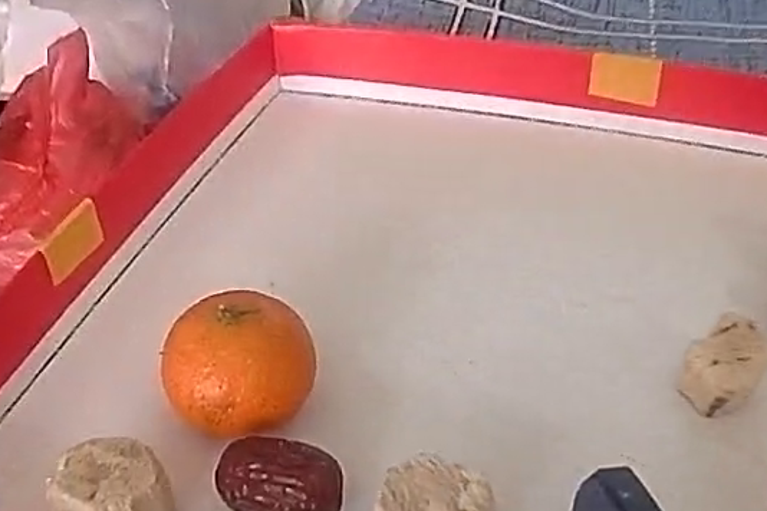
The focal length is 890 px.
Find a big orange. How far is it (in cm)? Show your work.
Pixel: (239, 353)
Edges: (163, 388), (311, 339)
Size in pixels = sqrt((311 - 163)**2 + (388 - 339)**2) = 156 px
Actual size ~ 3.4 cm
Distance = focal length * actual size / size in pixels = 890 * 3.4 / 156 = 19.4 cm
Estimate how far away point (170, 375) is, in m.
0.194
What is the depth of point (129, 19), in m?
0.730
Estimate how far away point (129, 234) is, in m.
0.262
